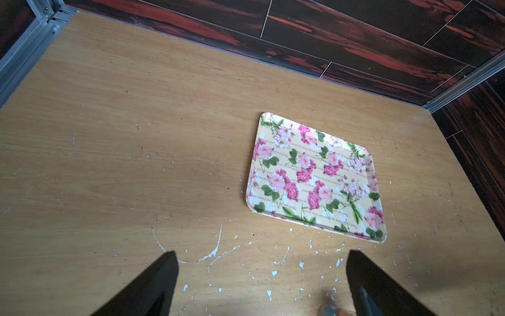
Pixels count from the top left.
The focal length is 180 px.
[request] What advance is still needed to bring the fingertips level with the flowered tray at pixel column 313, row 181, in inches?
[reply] 9.6 inches
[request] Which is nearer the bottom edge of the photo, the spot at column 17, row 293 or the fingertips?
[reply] the spot at column 17, row 293
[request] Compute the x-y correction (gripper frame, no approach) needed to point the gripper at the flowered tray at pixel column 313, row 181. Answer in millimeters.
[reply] right 111 millimeters / down 113 millimeters
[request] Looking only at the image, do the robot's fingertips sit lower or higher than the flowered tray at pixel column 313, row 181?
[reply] lower
